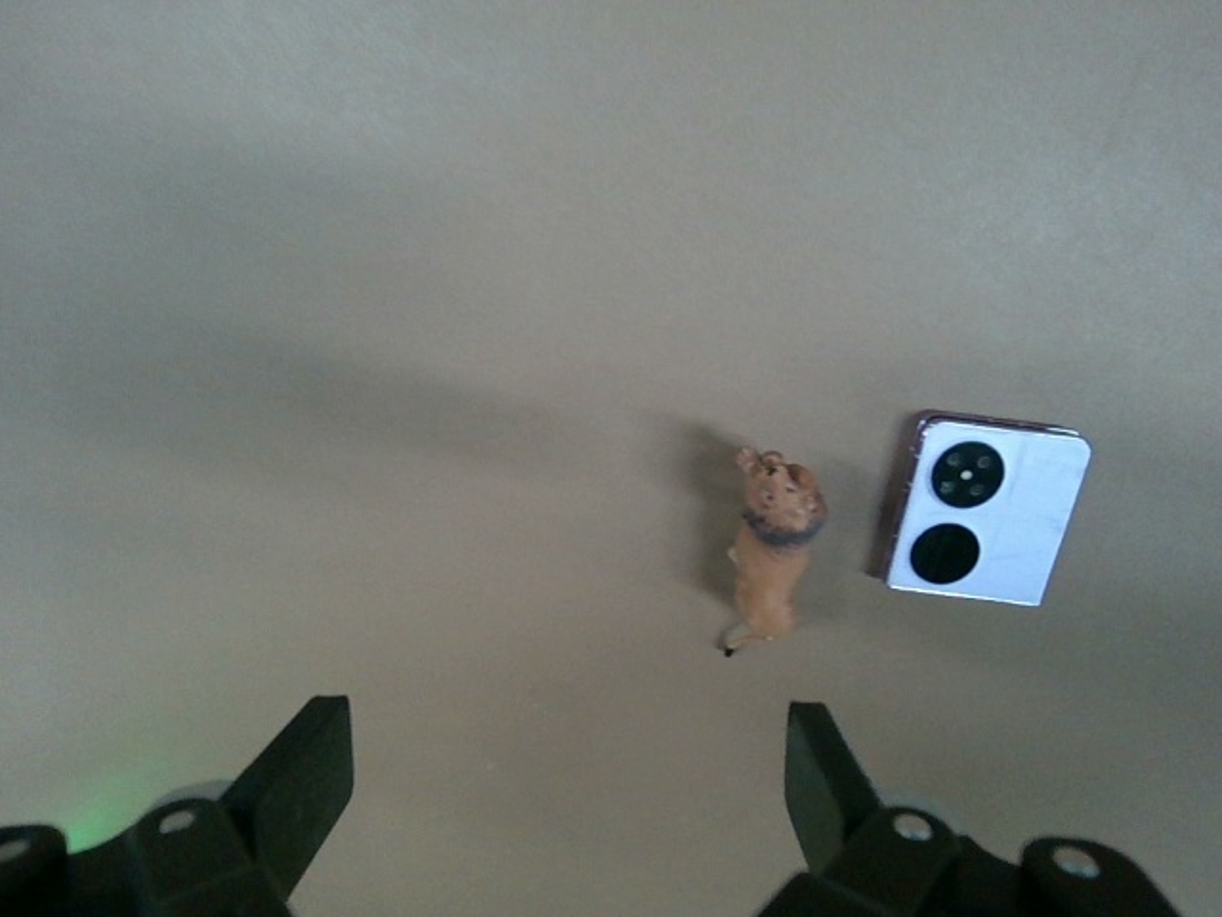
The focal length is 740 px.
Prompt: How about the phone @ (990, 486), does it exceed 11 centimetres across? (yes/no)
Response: No

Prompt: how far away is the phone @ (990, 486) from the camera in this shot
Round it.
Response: 33 centimetres

